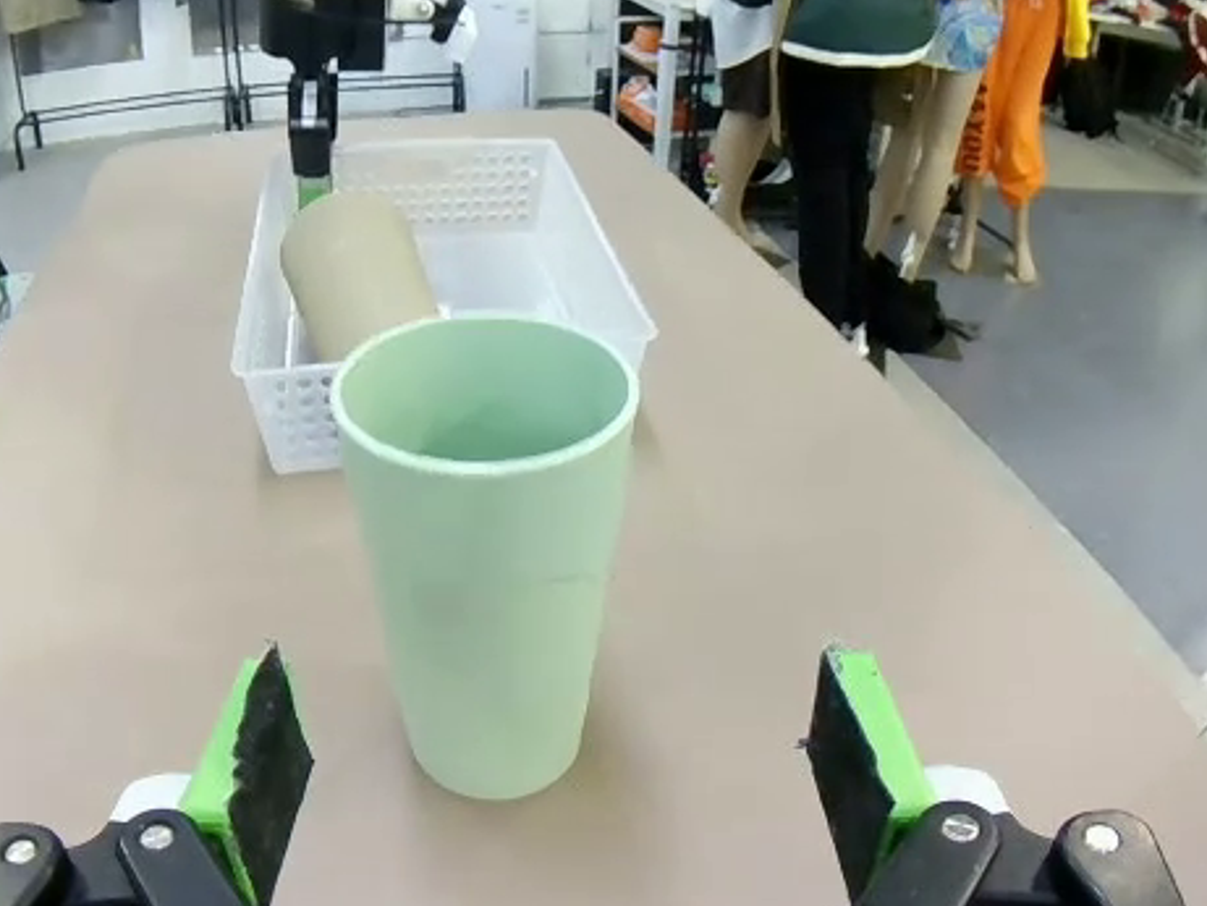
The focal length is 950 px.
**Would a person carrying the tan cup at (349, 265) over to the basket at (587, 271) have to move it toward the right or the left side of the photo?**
right

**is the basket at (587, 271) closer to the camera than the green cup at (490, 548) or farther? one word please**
farther

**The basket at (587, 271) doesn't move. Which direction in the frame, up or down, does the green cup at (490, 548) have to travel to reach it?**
up

